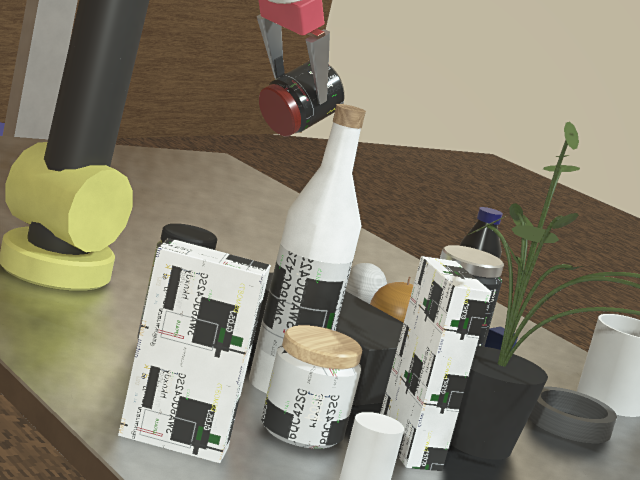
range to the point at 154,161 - 236 centimeters
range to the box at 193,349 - 126 centimeters
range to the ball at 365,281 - 181 centimeters
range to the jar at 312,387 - 134 centimeters
